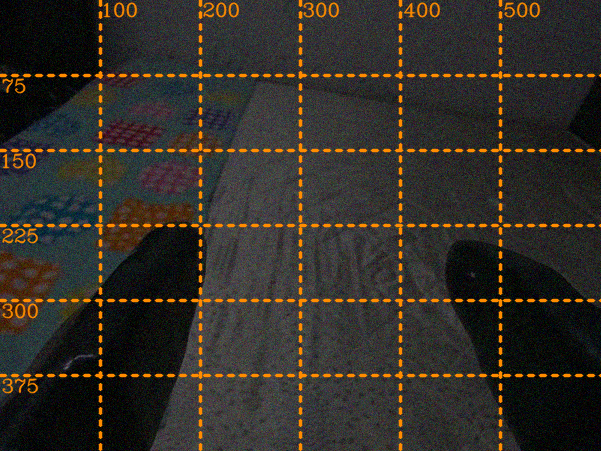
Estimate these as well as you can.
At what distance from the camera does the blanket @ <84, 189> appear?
It's 27.1 inches away.
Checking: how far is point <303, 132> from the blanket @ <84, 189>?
My estimate is 22.5 inches.
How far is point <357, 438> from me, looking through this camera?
That's 16.2 inches.
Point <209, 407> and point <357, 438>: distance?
I'd say 6.5 inches.
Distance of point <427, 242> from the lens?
Around 28.3 inches.
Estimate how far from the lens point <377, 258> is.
25.9 inches.
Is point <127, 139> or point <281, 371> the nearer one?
Point <281, 371> sits closer.
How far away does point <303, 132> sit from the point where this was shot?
It's roughly 41.4 inches from the lens.
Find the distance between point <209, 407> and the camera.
16.3 inches, roughly.
